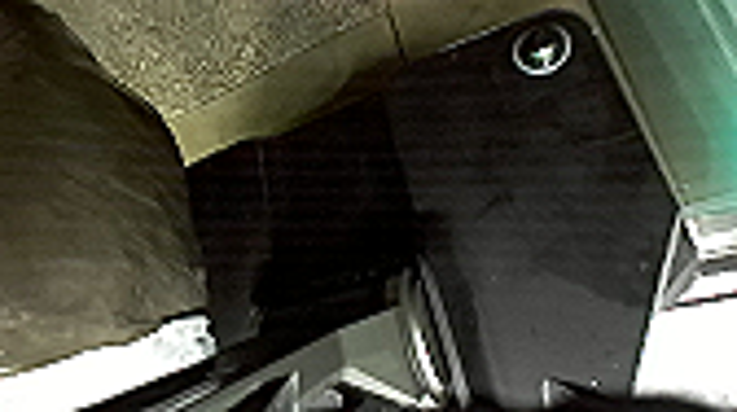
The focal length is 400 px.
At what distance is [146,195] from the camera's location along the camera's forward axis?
366mm

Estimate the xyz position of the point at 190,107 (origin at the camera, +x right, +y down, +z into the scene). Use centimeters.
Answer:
(-41.1, -23.1, 92.1)

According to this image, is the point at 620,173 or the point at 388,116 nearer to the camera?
the point at 620,173

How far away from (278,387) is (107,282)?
0.843ft

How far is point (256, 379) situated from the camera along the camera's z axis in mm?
197

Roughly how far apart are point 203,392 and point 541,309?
299 mm

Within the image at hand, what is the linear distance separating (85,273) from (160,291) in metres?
0.067

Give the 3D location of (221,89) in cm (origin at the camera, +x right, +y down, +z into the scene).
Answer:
(-32.9, -26.2, 89.1)

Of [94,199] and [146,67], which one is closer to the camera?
[94,199]

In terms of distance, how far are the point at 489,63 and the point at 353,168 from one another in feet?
0.658

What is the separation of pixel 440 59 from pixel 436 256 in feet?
0.777

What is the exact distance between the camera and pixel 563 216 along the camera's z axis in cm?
38.3

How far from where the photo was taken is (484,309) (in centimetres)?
38.7

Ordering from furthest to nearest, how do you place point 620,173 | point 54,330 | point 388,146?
point 388,146 → point 620,173 → point 54,330

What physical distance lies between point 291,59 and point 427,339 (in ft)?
2.234

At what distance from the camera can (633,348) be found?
1.114ft

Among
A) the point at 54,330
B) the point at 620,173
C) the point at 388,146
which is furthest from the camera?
the point at 388,146

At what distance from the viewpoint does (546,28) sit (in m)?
0.419

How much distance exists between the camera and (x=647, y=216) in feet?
1.161

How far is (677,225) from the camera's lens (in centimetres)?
34.3

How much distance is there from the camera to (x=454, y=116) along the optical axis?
45.2cm

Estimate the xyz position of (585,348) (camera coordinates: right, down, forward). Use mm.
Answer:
(194, 127, 353)

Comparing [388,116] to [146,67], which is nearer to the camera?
[388,116]
